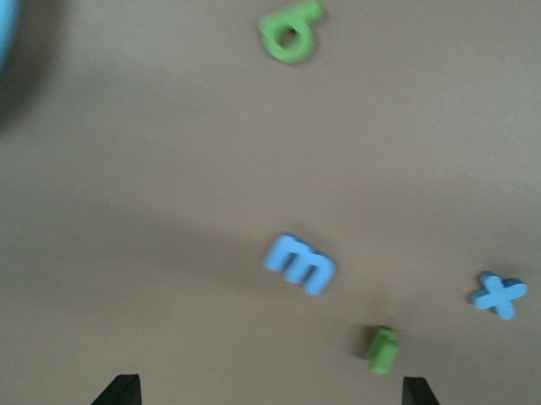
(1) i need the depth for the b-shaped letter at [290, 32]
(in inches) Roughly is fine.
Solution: 10 inches
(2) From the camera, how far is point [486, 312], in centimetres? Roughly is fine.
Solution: 26 centimetres
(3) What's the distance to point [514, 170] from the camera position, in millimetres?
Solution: 241 millimetres
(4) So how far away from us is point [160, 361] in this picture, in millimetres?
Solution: 289 millimetres
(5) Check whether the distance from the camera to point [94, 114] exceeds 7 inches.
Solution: Yes
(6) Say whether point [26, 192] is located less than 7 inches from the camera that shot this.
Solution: No
